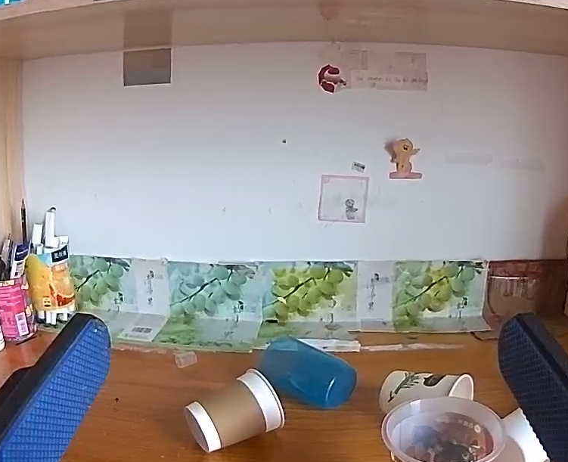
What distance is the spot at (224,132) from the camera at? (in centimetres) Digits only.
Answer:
68.9
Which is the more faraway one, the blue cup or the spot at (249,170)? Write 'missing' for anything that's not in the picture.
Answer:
spot at (249,170)
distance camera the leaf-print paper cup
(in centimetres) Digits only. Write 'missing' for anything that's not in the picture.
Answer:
44.4
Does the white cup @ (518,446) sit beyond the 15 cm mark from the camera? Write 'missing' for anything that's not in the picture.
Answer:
yes
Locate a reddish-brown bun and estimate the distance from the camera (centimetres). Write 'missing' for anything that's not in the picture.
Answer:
missing
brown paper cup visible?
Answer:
yes
